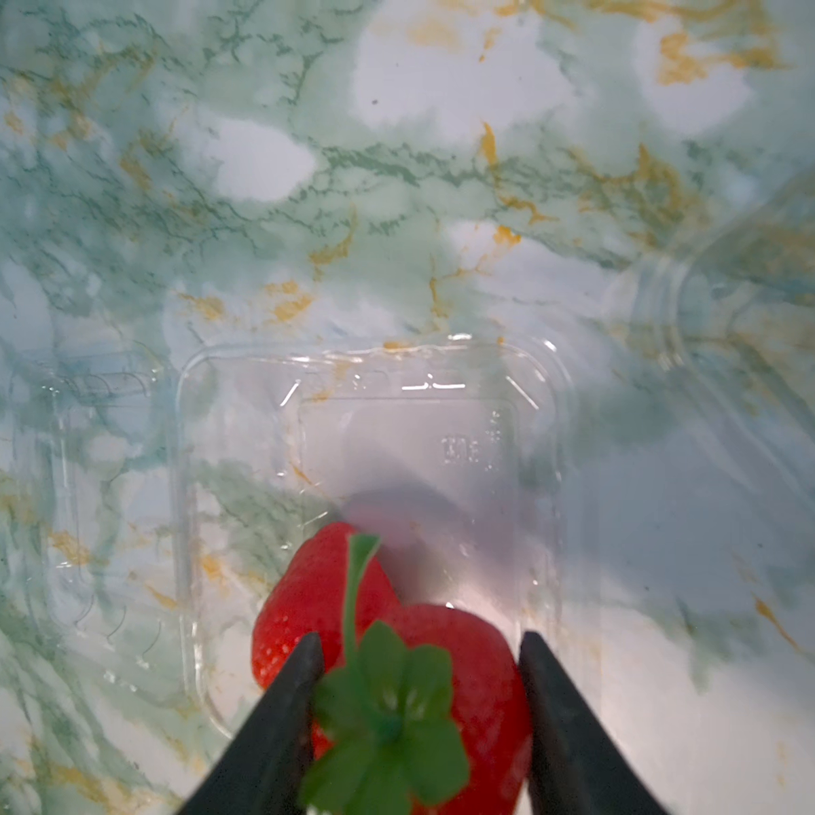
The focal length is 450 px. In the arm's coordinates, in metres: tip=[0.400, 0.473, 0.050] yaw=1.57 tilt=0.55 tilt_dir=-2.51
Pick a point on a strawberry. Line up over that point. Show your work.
Strawberry: pixel (464, 678)
Going straight down, the gripper lands at: (409, 658)
Offset right in the image ≈ 0.015 m
Offset up in the image ≈ 0.007 m (measured in the arm's xy plane; from this camera angle, the point appears below the landing spot)
Image right, in the arm's axes = (cos(yaw), sin(yaw)) = (cos(1.57), sin(1.57)) = (0.001, 1.000)
Image up, in the arm's axes = (-sin(yaw), cos(yaw)) = (-1.000, 0.001)
Move = offset right · image right + offset up · image up = 0.015 · (0.001, 1.000) + 0.007 · (-1.000, 0.001) = (-0.007, 0.015) m
Target = tip + move = (0.400, 0.473) + (-0.007, 0.015) = (0.393, 0.488) m
Distance to move = √((-0.007)² + 0.015²) = 0.017 m
Lined up before moving (within 0.02 m)? 0.017 < 0.02, so yes
